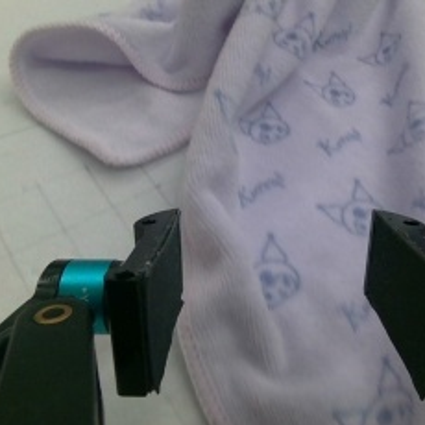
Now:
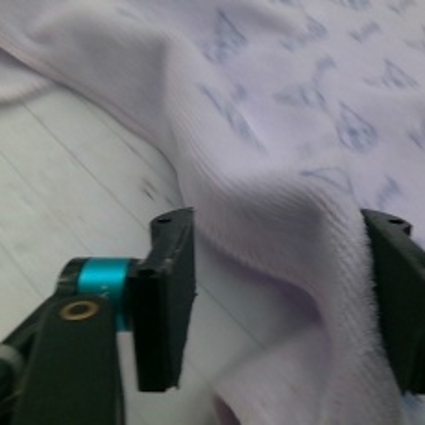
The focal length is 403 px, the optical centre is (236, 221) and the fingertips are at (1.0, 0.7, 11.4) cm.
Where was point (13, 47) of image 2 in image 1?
[151, 107]
